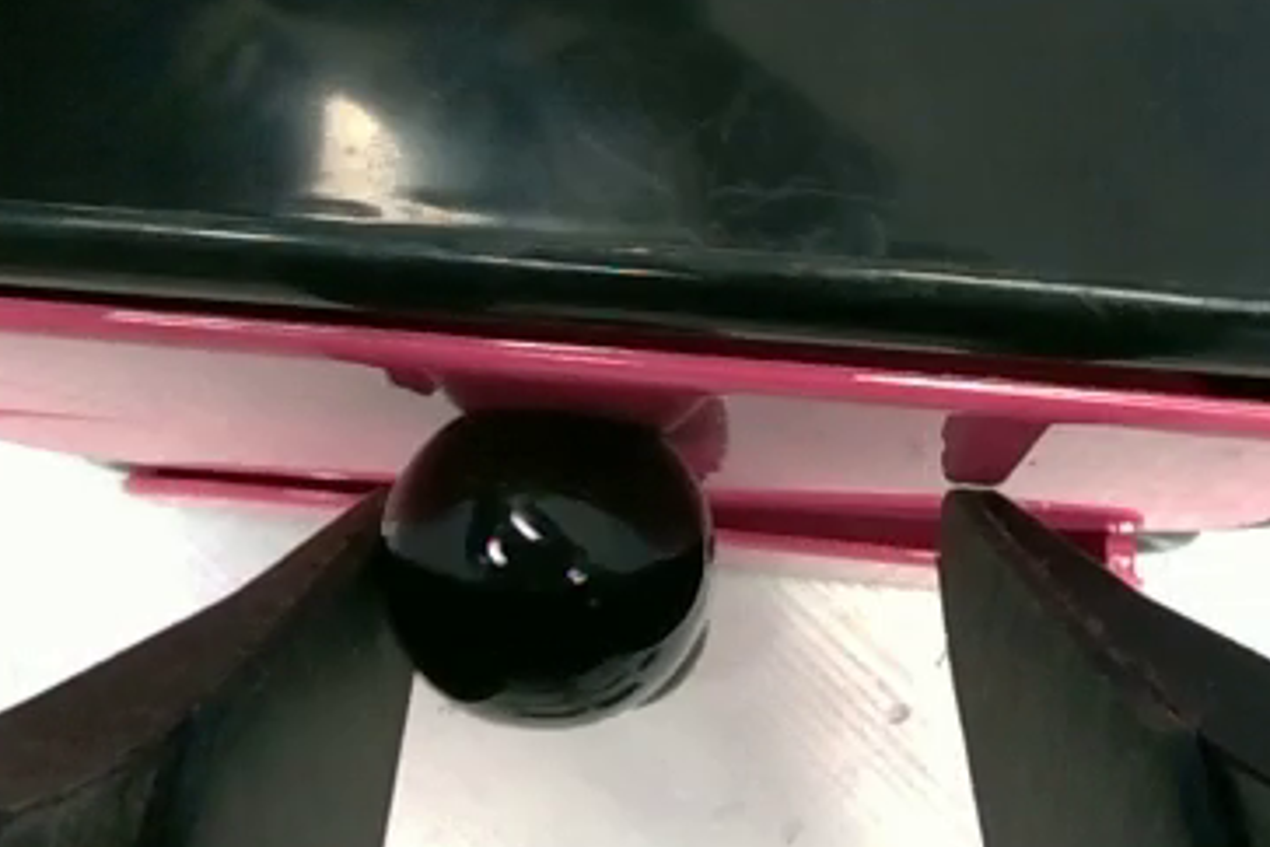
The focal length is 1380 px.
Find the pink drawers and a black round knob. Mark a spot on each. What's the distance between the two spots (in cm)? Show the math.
Pink drawers: at (607, 397), depth ≈ 11.6 cm
Black round knob: at (547, 565), depth ≈ 11.9 cm
Gap in the image plane ≈ 1.6 cm
Depth gap = 11.9 - 11.6 = 0.3 cm
Total distance = sqrt(gap in the image plane^2 + depth gap^2) = sqrt(1.6^2 + 0.3^2) = 1.6 cm
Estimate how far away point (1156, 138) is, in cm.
10.4
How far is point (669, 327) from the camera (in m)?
0.10
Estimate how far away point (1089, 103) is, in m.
0.10
